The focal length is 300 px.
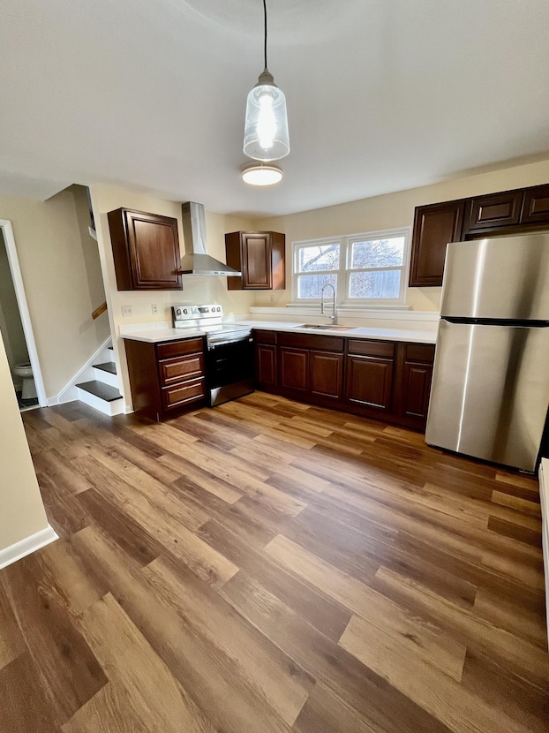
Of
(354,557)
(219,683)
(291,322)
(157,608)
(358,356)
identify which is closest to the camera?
(219,683)

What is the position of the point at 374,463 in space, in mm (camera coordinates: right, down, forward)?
(815, 788, 2396)

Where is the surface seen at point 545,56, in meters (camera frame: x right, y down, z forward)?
(1.28, -1.46, 1.40)

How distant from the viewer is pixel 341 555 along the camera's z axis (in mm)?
1557

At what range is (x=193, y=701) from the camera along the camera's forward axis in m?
1.00

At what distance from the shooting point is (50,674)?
108cm

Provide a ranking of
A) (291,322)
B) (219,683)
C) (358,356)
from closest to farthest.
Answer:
(219,683)
(358,356)
(291,322)

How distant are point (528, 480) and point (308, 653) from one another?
2.05 m

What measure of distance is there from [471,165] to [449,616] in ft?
10.8

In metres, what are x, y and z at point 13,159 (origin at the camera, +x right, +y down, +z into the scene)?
(-2.04, -1.61, 2.35)

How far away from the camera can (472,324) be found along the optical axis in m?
2.24

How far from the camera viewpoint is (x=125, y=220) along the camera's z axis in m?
2.97

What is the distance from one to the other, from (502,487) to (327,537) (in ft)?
4.58

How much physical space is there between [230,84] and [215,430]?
2595 millimetres

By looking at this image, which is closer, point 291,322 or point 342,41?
point 342,41

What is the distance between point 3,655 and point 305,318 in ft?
12.8

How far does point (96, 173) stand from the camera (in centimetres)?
271

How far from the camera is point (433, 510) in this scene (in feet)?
6.10

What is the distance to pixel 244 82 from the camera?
1572 mm

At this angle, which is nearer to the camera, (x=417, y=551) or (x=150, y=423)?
(x=417, y=551)

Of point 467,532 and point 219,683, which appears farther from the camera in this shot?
point 467,532

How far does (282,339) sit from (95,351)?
2526mm

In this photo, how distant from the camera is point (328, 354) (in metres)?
3.40
